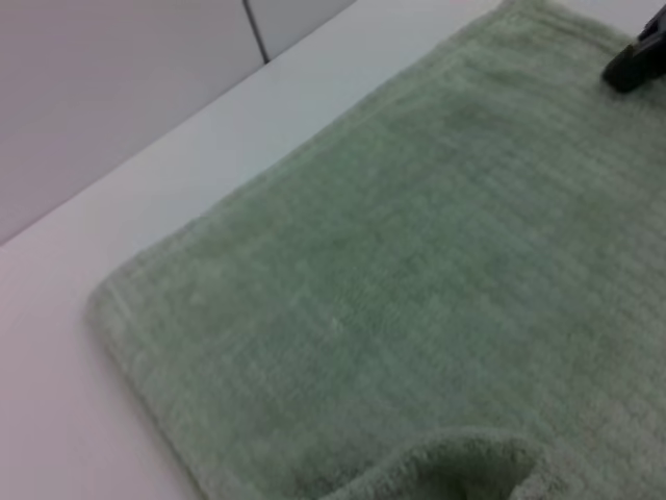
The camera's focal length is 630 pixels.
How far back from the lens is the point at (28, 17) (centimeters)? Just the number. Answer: 34.6
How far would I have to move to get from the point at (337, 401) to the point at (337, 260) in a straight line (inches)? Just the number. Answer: 3.0
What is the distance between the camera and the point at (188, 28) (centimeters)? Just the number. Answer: 40.9
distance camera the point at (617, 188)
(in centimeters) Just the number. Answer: 32.9
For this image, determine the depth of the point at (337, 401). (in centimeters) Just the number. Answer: 29.4
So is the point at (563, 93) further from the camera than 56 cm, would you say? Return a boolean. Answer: False
